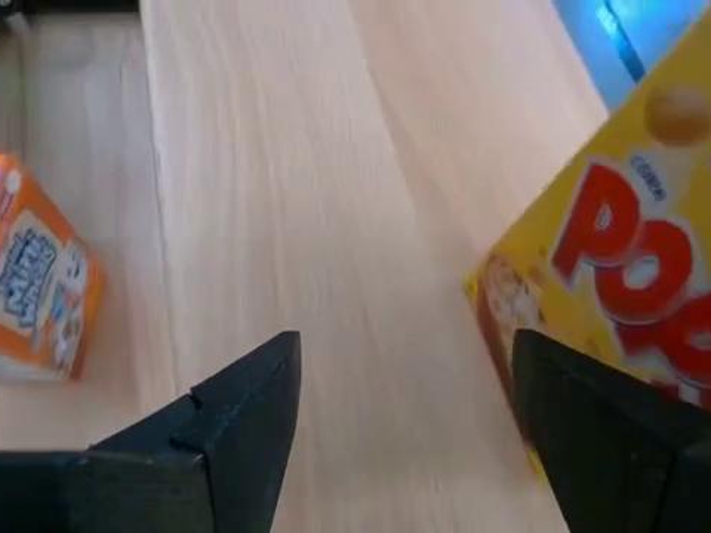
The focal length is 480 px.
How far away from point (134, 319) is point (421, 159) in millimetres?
207

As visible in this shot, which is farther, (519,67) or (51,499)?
(519,67)

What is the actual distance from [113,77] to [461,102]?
0.284 m

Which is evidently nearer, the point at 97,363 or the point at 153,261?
the point at 97,363

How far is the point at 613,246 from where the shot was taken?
0.105 metres

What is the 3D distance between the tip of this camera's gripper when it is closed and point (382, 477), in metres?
0.056

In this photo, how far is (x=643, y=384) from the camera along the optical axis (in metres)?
0.075

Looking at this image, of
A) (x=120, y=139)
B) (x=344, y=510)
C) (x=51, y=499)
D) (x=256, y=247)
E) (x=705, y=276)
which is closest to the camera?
(x=51, y=499)

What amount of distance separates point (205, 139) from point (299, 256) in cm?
5.8

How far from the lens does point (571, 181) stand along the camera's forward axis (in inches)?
4.53

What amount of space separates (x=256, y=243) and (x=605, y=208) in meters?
0.108

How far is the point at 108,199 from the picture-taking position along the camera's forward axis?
32.4 centimetres

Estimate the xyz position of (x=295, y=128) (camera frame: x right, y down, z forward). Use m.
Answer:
(-0.023, -0.053, 0.187)

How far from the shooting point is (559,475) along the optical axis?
0.084 metres

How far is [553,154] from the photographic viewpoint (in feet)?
0.657

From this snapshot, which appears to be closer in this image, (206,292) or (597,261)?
(597,261)

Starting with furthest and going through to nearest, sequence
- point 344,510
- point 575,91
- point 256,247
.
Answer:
1. point 575,91
2. point 256,247
3. point 344,510

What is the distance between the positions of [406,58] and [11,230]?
0.591 ft

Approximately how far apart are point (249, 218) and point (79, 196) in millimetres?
213

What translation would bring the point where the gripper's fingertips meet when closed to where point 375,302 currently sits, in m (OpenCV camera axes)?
(-0.007, -0.007, 0.055)

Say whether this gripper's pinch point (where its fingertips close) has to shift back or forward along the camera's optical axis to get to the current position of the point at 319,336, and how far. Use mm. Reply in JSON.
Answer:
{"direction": "forward", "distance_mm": 48}

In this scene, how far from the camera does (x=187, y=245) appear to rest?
0.162 metres

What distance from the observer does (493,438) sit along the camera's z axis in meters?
0.151

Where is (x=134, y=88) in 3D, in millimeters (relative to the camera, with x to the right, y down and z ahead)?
(-164, -133, 361)

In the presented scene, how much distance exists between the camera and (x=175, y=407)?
71 millimetres

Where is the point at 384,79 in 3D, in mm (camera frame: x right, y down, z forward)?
(12, -79, 203)

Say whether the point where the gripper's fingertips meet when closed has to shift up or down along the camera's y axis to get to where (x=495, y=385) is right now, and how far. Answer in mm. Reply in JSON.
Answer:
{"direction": "down", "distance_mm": 21}
